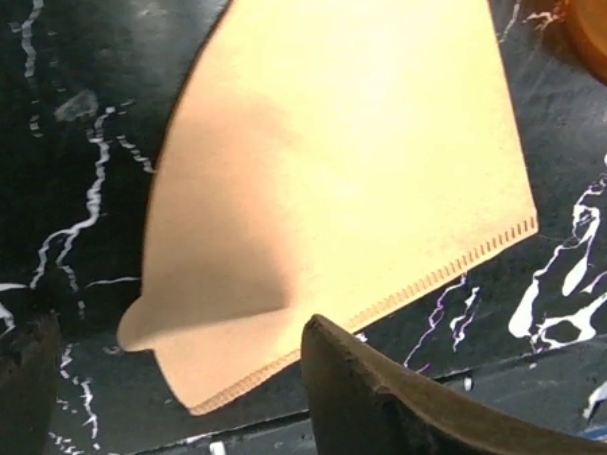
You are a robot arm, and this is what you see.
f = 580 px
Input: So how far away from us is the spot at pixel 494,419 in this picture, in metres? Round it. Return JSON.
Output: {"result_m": 0.09}
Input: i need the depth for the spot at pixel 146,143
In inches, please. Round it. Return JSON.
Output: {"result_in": 5}
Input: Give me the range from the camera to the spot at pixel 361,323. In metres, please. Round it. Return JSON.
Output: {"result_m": 0.18}
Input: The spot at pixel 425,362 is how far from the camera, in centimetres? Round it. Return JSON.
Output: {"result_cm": 21}
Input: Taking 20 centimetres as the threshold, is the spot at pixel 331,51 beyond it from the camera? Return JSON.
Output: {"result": false}
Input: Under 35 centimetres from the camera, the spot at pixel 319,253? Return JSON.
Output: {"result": true}
